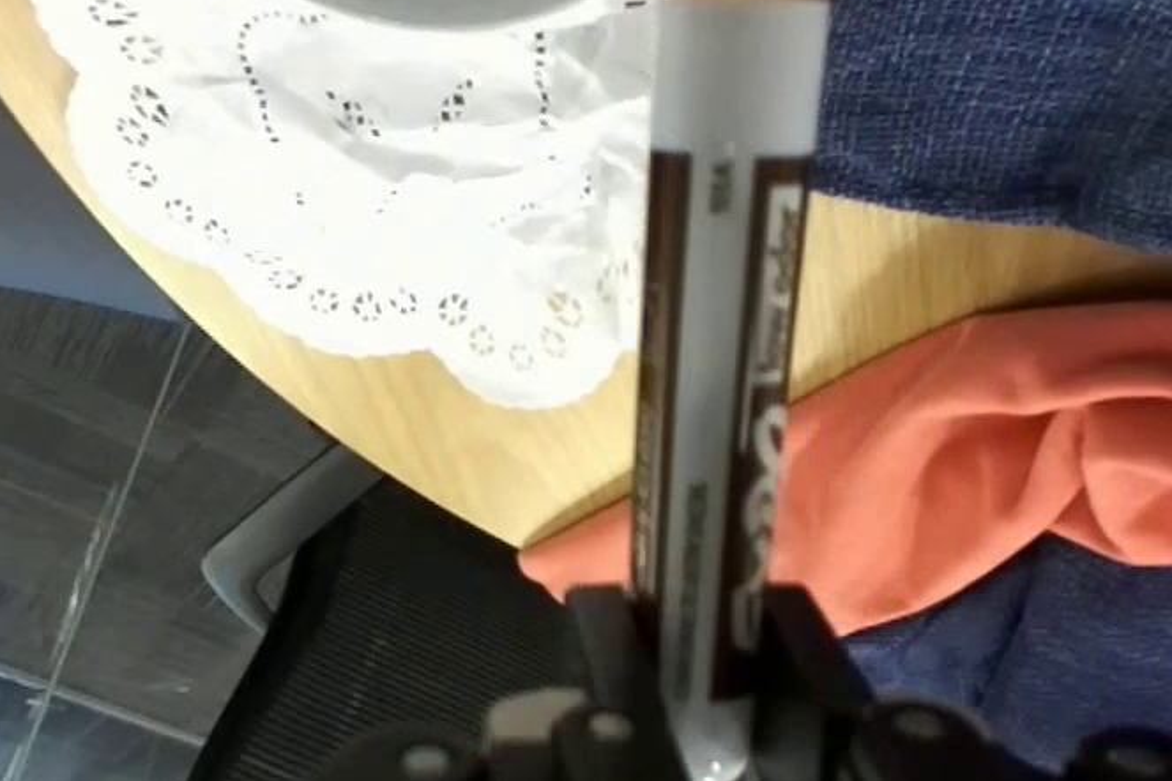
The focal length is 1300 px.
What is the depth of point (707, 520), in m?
0.147
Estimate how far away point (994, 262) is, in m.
0.429
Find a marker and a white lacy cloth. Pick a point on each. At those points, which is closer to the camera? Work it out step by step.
Marker: at (741, 48), depth ≈ 12.5 cm
White lacy cloth: at (388, 172), depth ≈ 42.0 cm
Comparison: 12.5 < 42.0
Closer: marker
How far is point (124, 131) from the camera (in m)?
0.441
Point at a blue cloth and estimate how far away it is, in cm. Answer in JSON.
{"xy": [1079, 649], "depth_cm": 54.7}
